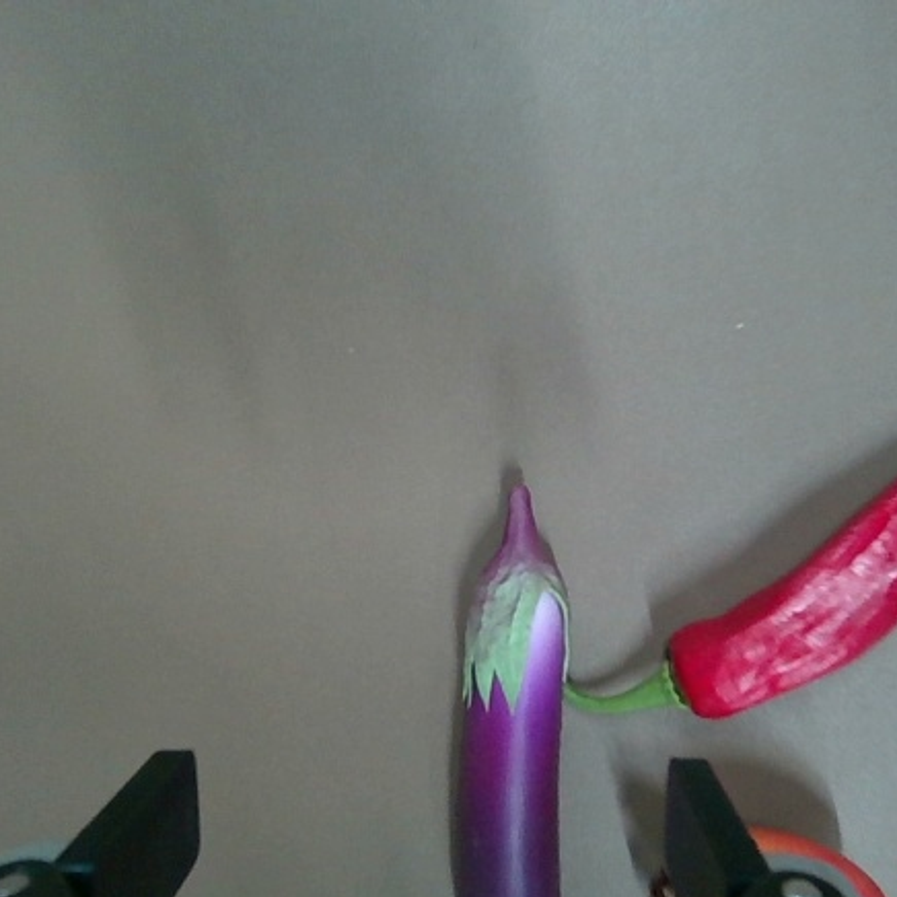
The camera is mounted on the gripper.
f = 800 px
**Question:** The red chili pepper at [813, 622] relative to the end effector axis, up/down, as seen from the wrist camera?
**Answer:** up: 12 millimeters

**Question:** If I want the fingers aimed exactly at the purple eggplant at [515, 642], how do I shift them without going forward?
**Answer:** right: 21 millimeters; up: 5 millimeters

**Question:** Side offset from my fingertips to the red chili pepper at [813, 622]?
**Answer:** right: 122 millimeters

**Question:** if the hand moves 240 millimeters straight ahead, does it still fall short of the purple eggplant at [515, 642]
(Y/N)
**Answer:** N

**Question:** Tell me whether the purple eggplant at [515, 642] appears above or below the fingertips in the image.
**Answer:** above

